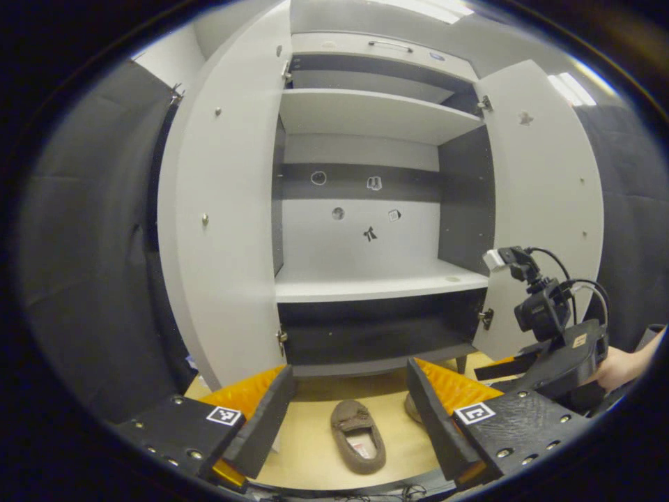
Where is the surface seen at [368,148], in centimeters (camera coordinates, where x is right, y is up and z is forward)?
(10.2, 35.4, 60.8)

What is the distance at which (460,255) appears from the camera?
56.6 centimetres

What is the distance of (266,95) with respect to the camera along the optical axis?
9.64 inches

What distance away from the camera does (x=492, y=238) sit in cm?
43.9

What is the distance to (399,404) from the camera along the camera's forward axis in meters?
0.398

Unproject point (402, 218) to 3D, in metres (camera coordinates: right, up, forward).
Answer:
(0.208, 0.114, 0.654)

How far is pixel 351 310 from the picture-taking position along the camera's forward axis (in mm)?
675

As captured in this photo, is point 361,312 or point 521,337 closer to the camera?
point 521,337

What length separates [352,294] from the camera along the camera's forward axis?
16.37 inches

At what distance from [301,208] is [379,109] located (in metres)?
0.376

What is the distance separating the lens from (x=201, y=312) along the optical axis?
0.137 metres

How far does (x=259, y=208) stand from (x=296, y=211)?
1.046 ft

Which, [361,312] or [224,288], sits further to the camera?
[361,312]

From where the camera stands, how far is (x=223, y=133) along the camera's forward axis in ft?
0.501

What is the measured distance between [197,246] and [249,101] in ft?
0.656

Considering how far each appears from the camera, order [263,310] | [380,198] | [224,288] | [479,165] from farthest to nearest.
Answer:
1. [380,198]
2. [479,165]
3. [263,310]
4. [224,288]

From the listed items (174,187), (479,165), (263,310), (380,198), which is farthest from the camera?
(380,198)

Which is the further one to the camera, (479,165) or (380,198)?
(380,198)

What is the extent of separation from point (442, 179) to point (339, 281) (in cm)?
50.5

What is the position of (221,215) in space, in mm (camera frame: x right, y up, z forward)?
(-100, 36, 178)

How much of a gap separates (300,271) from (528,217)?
57.0 cm

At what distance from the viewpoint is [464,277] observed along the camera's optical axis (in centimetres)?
47.4

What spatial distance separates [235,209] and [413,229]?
57.5 cm
